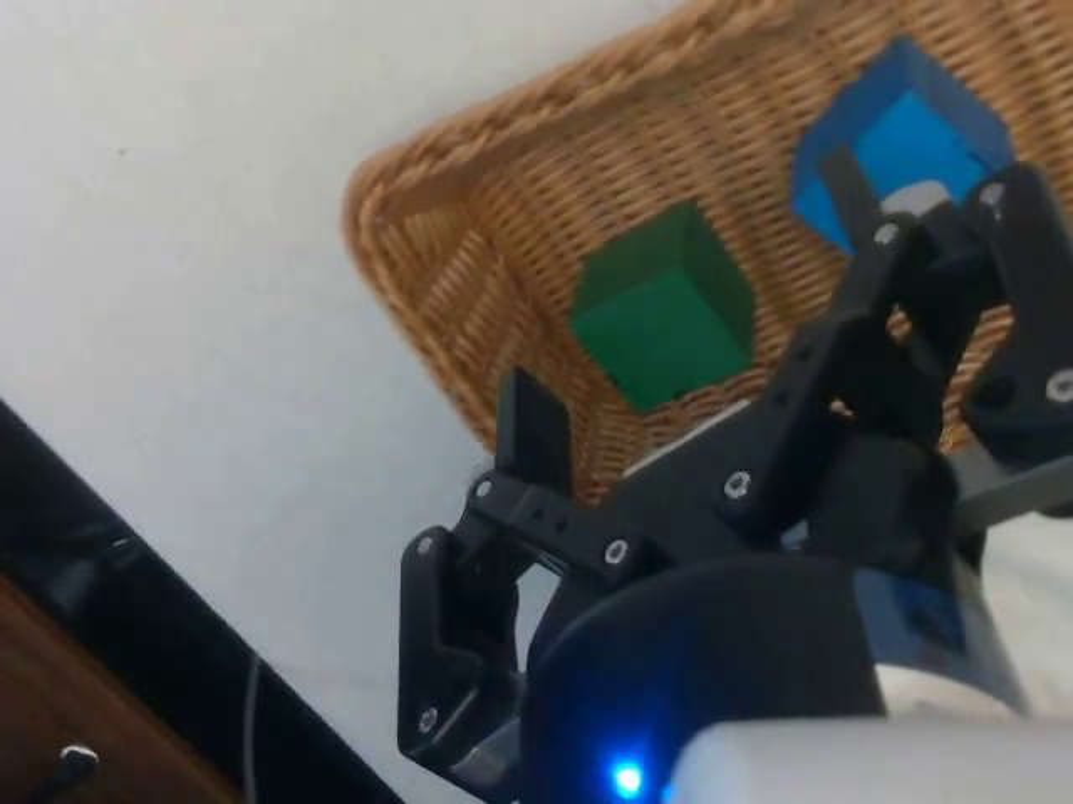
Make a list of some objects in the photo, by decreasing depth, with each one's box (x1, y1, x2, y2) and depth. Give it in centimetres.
1. brown wooden drawer: [0, 576, 240, 804]; 81.9 cm
2. wicker basket: [345, 0, 1073, 499]; 41.6 cm
3. green cube: [570, 203, 754, 412]; 36.3 cm
4. blue cube: [791, 39, 1016, 251]; 30.4 cm

